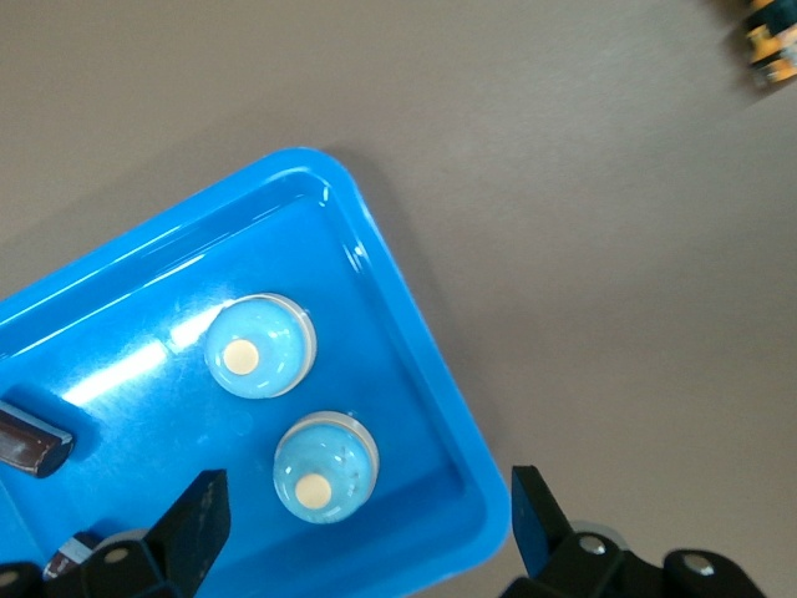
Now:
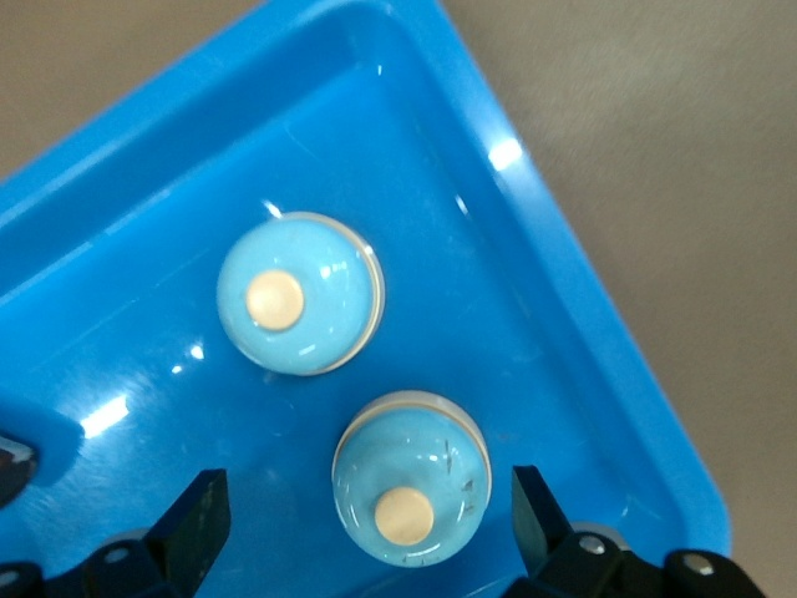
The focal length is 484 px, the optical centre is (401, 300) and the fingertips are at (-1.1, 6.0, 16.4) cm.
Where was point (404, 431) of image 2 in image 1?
[320, 439]
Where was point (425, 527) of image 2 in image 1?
[325, 499]
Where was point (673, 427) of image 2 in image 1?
[481, 447]
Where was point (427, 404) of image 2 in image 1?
[337, 421]
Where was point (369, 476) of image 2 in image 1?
[295, 466]
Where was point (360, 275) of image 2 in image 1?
[297, 336]
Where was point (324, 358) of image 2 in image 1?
[274, 388]
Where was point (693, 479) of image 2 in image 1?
[492, 480]
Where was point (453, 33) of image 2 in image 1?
[359, 197]
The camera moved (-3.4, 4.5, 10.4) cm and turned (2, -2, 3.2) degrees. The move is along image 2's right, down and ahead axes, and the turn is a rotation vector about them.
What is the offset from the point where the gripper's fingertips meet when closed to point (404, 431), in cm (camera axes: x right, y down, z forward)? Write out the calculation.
Same point in image 1: (320, 439)
Lens distortion: small
Without the rotation = (320, 439) rotated by (-2, 2, -3.2) degrees = (345, 461)
Disparity in x = 345 - 404 = -59 px
Pixels from centre = 345 - 401 = -56 px
Depth = (focal length · move right - pixels from centre · move ahead) / disparity = (484 · (-3.4) - (-56) · 10.4) / (-59) = (-1645.6 - (-582.4)) / (-59) = -1063.2 / (-59) = 18.0 cm
Right of the camera = (x - centre x) · depth / focal length = (404 - 401) · 18.0 / 484 = 0.1 cm
Down from the camera = (y - centre y) · depth / focal length = (431 - 300) · 18.0 / 484 = 4.9 cm
Offset = (right, down, depth) - fingertips = (0.1, 4.9, 18.0) - (-1.1, 6.0, 16.4) = (1.2, -1.1, 1.6) cm
Is that point where the fingertips would close? no
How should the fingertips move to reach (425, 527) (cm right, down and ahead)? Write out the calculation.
Same point in image 1: (325, 499)
Lens distortion: small
Without the rotation = (325, 499) rotated by (-2, 2, -3.2) degrees = (353, 522)
Disparity in x = 353 - 425 = -72 px
Pixels from centre = 353 - 401 = -48 px
Depth = (focal length · move right - pixels from centre · move ahead) / disparity = (484 · (-3.4) - (-48) · 10.4) / (-72) = (-1645.6 - (-499.2)) / (-72) = -1146.4 / (-72) = 15.9 cm
Right of the camera = (x - centre x) · depth / focal length = (425 - 401) · 15.9 / 484 = 0.8 cm
Down from the camera = (y - centre y) · depth / focal length = (527 - 300) · 15.9 / 484 = 7.5 cm
Offset = (right, down, depth) - fingertips = (0.8, 7.5, 15.9) - (-1.1, 6.0, 16.4) = (1.9, 1.5, -0.5) cm
Is that point where the fingertips would close? maybe
